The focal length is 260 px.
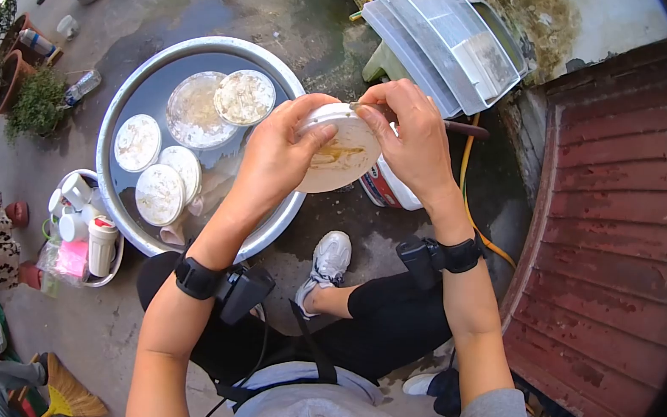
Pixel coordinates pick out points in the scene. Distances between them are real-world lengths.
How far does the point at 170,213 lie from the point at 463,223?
58.2cm

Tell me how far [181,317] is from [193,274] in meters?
0.053

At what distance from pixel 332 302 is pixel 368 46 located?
2.428 ft

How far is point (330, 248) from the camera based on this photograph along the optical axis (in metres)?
0.672

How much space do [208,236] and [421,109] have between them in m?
0.230

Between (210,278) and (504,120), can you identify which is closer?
(210,278)

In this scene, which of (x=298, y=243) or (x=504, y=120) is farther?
(x=504, y=120)

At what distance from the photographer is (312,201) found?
70.6 centimetres

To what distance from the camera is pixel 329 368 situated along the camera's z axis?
1.314ft

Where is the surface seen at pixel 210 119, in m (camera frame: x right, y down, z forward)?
(-0.285, -0.208, 0.538)

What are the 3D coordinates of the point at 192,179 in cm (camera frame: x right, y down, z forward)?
(-31.9, -6.4, 52.8)

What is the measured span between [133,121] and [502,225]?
1243mm

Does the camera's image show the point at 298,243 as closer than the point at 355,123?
No

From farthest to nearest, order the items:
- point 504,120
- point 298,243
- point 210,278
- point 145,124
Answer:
point 504,120 > point 298,243 > point 145,124 > point 210,278

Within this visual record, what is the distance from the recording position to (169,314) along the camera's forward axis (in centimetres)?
20.2

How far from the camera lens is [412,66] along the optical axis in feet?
1.400

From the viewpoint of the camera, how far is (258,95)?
1.822 ft

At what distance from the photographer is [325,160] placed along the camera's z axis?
0.312 metres

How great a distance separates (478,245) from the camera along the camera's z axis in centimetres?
25.2

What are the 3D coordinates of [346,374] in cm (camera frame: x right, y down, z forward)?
(3.0, 30.1, 40.4)

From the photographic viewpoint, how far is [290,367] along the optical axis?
0.392 metres

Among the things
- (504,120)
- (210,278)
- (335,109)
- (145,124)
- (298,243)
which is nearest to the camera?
(210,278)

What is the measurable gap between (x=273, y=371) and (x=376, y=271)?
44.7 centimetres
